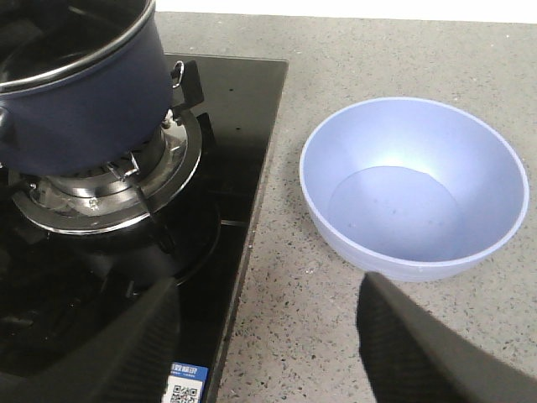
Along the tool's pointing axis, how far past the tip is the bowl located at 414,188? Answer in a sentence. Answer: Along the tool axis, the bowl located at 414,188 sits beyond the tool tip by 23.2 cm.
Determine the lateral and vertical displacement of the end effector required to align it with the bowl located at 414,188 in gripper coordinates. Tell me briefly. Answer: Move 12.6 cm to the right and 5.0 cm down.
